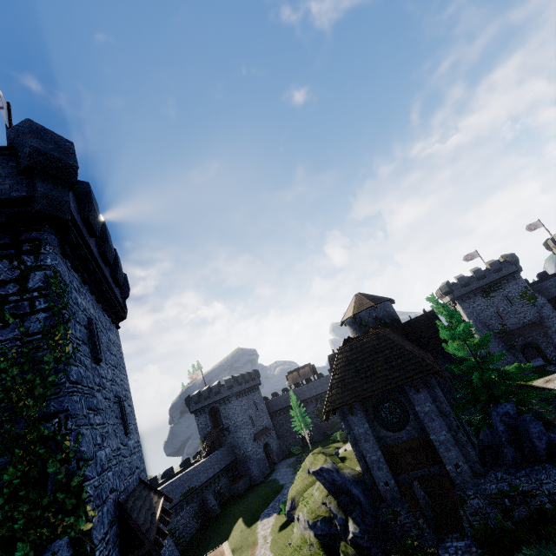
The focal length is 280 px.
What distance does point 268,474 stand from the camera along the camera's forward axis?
153 feet

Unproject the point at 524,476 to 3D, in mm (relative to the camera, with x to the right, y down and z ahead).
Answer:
(11566, 9322, 13055)

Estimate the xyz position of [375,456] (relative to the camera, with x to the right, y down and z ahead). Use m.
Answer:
(5.57, 10.18, 15.85)

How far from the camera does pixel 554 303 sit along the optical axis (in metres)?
44.4

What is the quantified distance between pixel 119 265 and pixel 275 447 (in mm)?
51798

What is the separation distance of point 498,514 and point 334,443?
38.5 metres

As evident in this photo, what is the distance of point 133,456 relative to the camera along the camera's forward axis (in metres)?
11.7

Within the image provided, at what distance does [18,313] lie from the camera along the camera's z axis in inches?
280

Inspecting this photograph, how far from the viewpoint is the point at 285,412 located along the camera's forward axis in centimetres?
6034

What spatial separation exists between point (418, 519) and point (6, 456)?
58.4ft

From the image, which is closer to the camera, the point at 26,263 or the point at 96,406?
the point at 26,263

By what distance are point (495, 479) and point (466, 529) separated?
288 centimetres

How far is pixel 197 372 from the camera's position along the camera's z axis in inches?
2140

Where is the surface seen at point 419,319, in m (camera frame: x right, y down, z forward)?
(14.20, 4.15, 27.97)

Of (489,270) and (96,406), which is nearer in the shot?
(96,406)

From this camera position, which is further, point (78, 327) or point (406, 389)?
point (406, 389)

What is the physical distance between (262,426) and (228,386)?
11301 mm

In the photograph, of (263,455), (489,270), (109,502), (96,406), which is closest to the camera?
(109,502)

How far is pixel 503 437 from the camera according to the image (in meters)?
13.9

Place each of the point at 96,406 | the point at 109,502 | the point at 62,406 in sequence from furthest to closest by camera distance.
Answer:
the point at 96,406 → the point at 109,502 → the point at 62,406

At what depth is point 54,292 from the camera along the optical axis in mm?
7672

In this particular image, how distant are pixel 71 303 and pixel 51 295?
1.01 meters

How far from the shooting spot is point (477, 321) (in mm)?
45500
